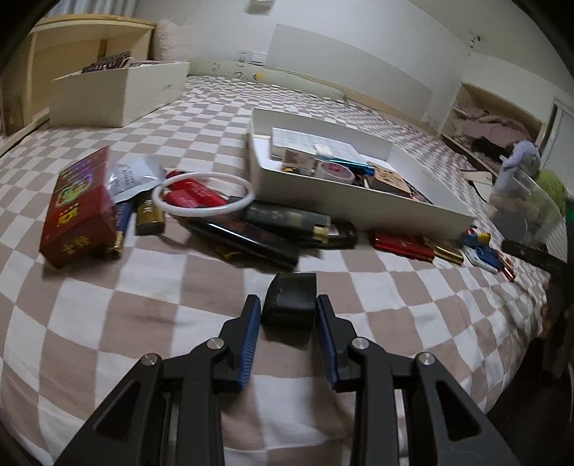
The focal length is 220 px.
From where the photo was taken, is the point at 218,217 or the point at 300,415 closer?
the point at 300,415

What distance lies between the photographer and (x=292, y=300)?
0.353 ft

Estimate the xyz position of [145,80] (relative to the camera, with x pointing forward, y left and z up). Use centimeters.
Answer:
(29.0, 27.2, 30.2)

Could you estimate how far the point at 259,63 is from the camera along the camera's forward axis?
0.994 m

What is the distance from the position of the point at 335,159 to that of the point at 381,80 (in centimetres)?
132.0

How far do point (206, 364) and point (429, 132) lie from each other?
6.340ft

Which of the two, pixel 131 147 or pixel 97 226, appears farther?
pixel 131 147

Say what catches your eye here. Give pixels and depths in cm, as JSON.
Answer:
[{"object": "checked bedspread", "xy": [107, 323], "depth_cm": 7.8}, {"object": "small black case", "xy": [290, 300], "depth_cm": 10.7}, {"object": "white box", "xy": [360, 204], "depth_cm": 18.7}]

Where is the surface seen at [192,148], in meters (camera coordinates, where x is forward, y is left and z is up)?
(0.265, 0.126, 0.115)

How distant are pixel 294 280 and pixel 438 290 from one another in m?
0.150

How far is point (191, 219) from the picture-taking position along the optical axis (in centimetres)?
13.6

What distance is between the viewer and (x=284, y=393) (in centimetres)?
8.4

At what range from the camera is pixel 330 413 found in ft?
0.259

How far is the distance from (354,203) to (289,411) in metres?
0.162

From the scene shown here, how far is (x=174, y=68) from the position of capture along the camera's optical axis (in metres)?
0.374

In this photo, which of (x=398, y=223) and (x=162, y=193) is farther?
(x=398, y=223)

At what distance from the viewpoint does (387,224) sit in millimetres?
211

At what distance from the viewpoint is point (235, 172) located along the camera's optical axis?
238 millimetres
